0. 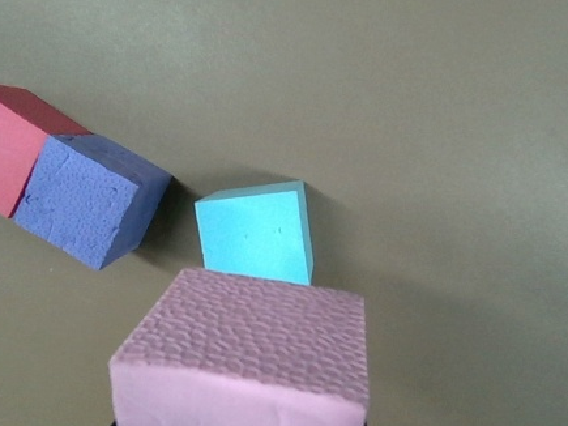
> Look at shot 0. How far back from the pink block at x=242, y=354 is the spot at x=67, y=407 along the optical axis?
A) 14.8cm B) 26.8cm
B) 26.8cm
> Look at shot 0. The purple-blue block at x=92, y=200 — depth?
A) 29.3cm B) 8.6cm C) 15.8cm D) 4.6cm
A) 29.3cm
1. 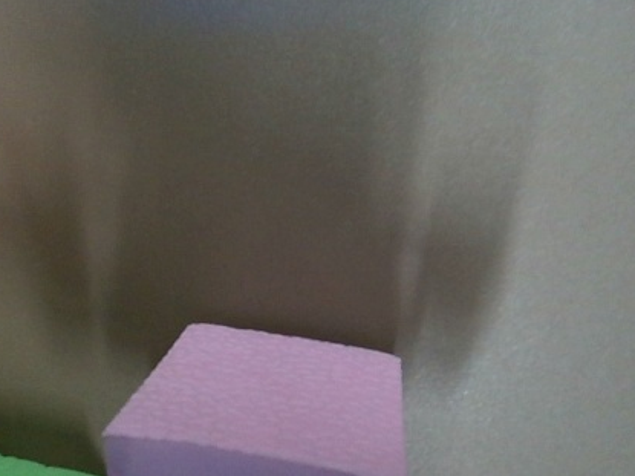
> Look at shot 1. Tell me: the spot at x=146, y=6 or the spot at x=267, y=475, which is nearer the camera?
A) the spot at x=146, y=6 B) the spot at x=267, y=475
B) the spot at x=267, y=475
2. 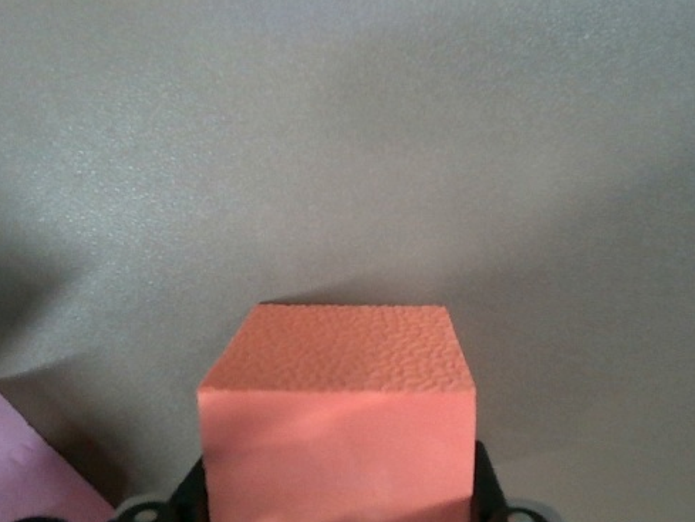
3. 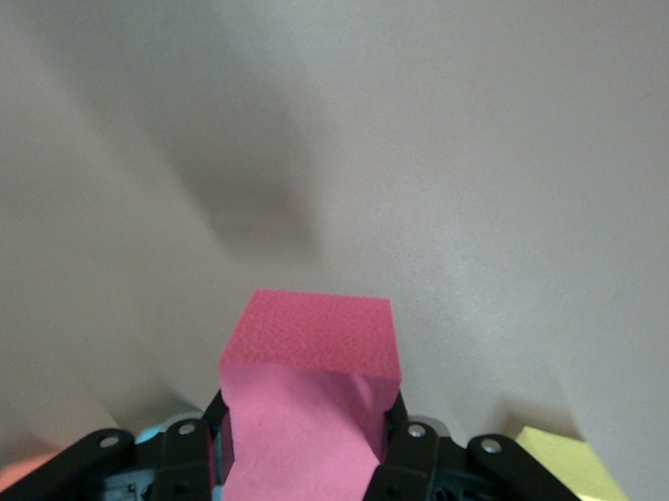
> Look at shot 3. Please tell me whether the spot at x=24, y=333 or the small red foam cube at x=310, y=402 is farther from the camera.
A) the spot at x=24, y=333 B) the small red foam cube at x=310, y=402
A) the spot at x=24, y=333
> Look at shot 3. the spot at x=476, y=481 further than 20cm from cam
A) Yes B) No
B) No
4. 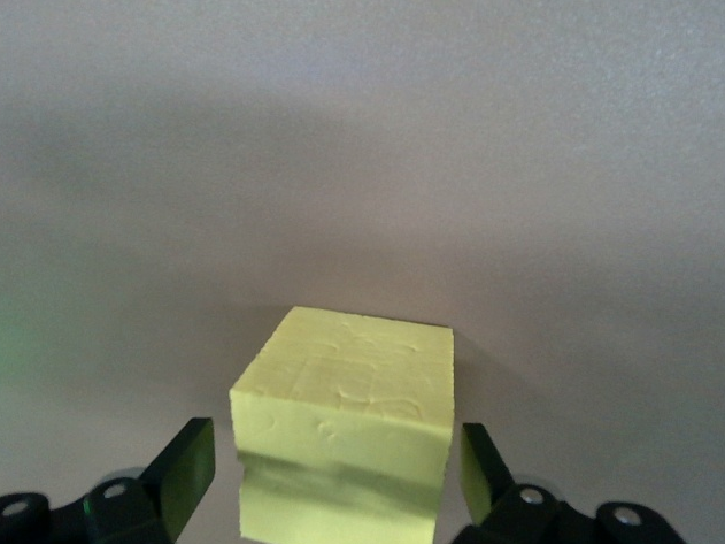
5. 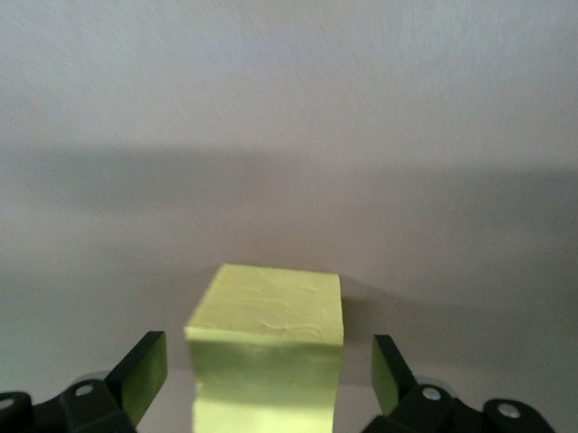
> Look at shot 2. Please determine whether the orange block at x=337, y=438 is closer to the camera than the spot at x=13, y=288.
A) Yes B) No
A) Yes
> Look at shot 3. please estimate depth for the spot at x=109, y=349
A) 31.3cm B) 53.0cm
A) 31.3cm
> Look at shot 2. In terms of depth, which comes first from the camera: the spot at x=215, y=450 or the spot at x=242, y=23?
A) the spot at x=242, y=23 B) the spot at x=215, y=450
B) the spot at x=215, y=450
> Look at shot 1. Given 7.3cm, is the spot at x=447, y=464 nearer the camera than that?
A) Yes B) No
B) No
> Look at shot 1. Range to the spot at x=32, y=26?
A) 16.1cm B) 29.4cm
A) 16.1cm
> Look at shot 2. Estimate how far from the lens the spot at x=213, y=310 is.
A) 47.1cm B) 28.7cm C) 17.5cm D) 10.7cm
C) 17.5cm
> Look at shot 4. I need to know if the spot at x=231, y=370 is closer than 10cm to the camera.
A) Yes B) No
B) No
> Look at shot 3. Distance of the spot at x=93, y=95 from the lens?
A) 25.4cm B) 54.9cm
A) 25.4cm
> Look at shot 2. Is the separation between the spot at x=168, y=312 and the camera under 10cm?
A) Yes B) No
B) No
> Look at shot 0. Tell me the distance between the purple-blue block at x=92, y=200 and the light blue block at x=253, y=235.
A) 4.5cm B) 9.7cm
B) 9.7cm
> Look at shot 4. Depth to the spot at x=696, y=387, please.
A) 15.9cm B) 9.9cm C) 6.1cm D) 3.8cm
A) 15.9cm
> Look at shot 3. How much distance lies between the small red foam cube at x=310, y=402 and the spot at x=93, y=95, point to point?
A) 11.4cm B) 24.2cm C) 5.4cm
B) 24.2cm
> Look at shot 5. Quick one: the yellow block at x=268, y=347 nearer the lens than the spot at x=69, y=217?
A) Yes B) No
A) Yes
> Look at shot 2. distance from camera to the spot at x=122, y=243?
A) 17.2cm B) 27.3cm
A) 17.2cm
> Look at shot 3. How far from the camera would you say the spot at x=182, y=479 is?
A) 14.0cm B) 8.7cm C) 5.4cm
B) 8.7cm
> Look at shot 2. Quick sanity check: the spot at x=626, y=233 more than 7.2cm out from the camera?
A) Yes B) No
A) Yes
